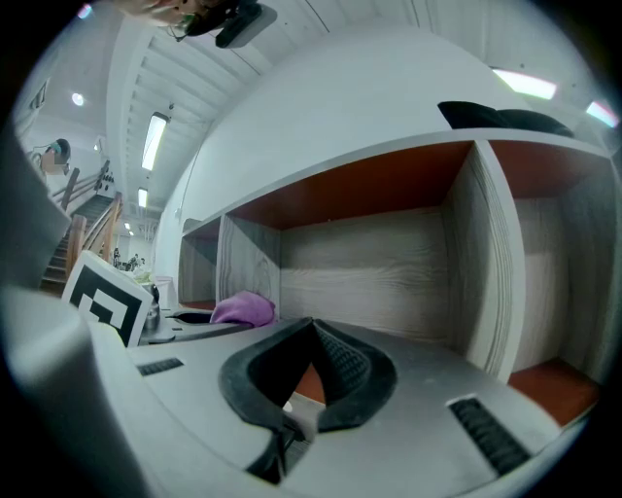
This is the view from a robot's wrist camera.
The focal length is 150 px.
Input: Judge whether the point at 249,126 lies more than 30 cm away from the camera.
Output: yes
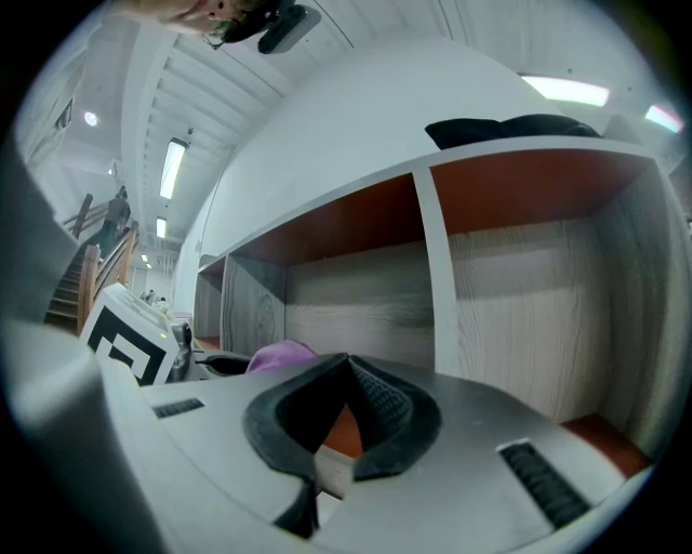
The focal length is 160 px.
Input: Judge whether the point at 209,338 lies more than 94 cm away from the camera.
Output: no
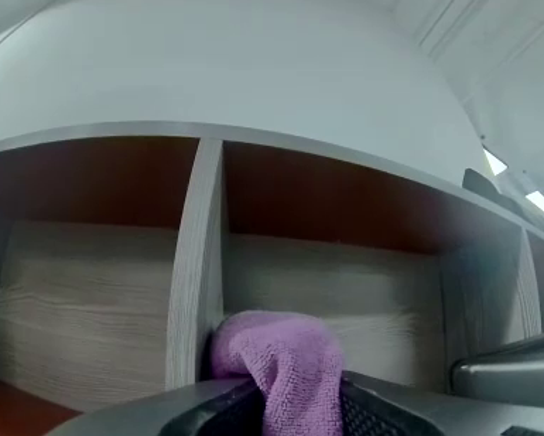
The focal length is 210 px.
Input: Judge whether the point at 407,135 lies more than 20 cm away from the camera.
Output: yes
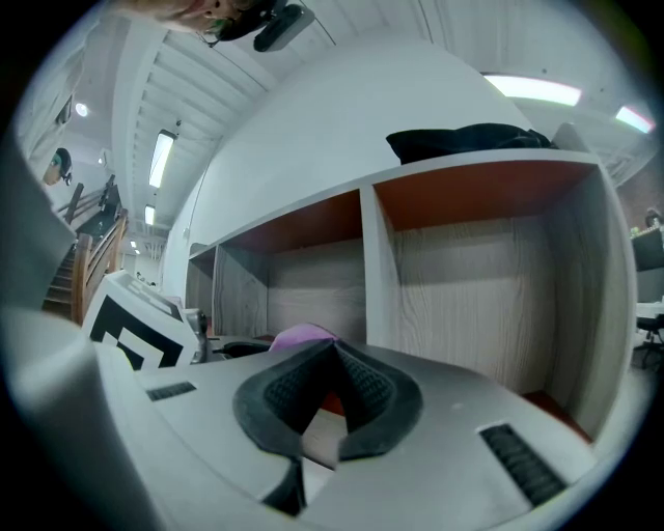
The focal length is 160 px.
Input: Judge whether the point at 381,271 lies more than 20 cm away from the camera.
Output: no
